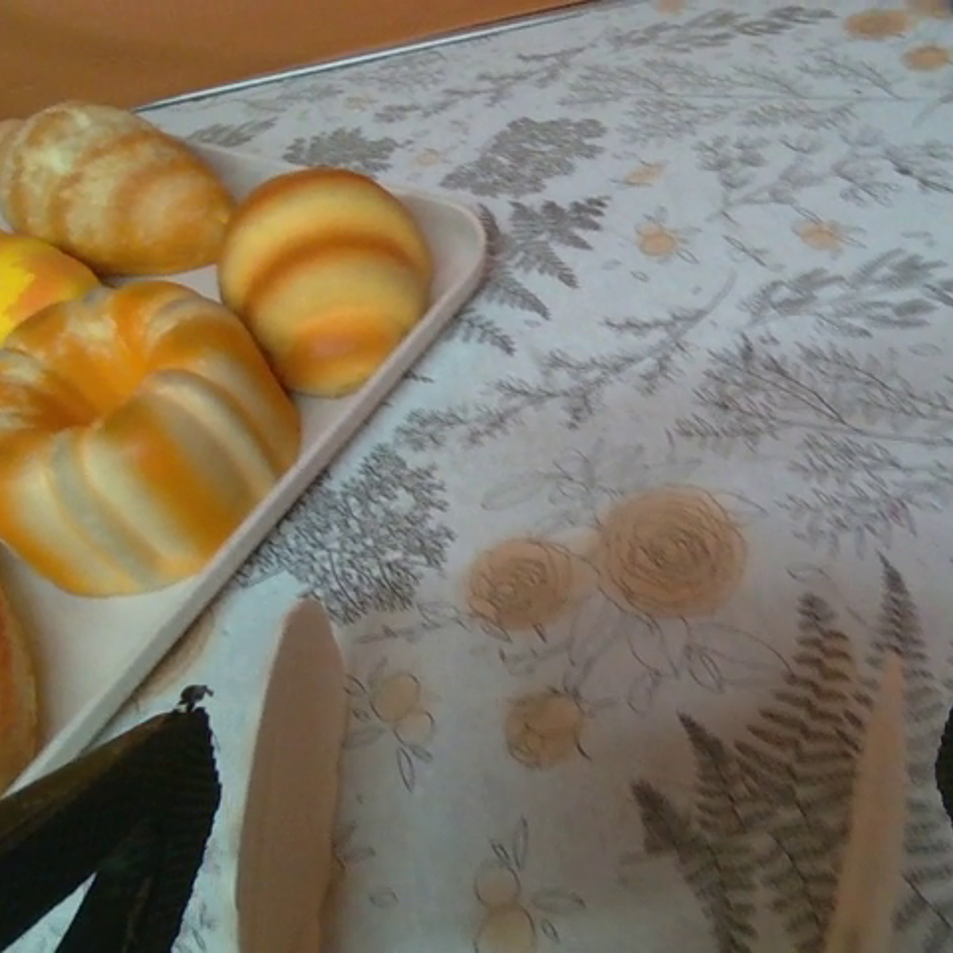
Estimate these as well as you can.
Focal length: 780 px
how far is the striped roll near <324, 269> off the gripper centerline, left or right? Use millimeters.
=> Left by 75 millimeters.
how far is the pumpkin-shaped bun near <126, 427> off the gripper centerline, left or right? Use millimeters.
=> Left by 112 millimeters.
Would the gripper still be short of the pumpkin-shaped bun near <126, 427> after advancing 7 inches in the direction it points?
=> No.
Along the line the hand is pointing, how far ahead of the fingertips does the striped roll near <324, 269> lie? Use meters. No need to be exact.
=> Roughly 0.16 meters.
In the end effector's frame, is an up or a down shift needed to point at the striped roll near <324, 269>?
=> Up.
